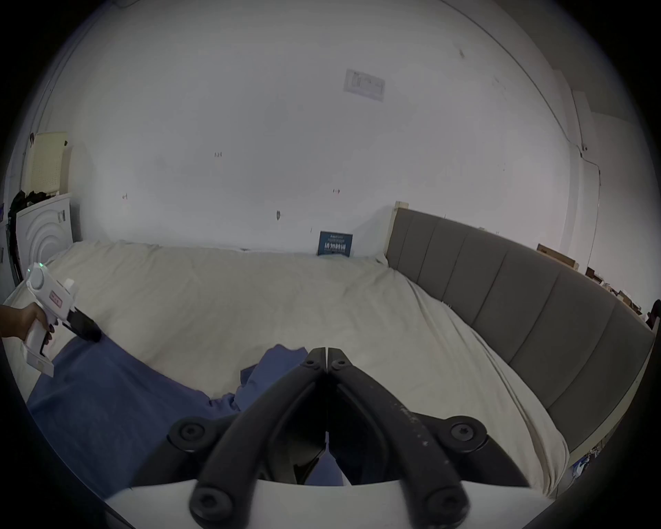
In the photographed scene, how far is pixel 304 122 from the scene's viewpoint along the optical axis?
30.48 inches

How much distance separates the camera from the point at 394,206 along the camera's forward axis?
1022 millimetres

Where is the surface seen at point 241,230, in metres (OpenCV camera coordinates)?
(-0.445, -0.175, 0.909)

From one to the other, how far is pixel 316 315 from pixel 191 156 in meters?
0.96

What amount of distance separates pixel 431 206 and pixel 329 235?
662 mm

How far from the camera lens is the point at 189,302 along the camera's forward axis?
0.42 meters

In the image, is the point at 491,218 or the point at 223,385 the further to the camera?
the point at 491,218

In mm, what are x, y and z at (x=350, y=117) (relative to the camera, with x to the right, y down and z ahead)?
(101, -739, 801)

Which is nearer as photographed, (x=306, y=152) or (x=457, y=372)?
(x=457, y=372)

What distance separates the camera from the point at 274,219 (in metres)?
0.93

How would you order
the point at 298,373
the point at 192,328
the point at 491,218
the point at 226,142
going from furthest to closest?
the point at 491,218 → the point at 226,142 → the point at 192,328 → the point at 298,373

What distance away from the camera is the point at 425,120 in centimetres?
85.6

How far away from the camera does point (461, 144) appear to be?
0.94m

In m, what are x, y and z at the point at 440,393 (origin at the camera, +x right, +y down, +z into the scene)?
(0.208, 0.244, 0.280)

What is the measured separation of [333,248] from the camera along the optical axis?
104.4 cm

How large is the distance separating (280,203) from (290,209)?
0.06 meters

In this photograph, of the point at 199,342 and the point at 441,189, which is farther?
the point at 441,189

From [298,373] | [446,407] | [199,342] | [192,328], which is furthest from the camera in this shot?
[192,328]

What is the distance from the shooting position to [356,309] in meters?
0.54

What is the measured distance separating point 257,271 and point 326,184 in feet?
1.77

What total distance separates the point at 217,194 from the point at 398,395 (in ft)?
3.40

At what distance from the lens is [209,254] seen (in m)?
0.76

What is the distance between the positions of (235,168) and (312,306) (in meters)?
0.75
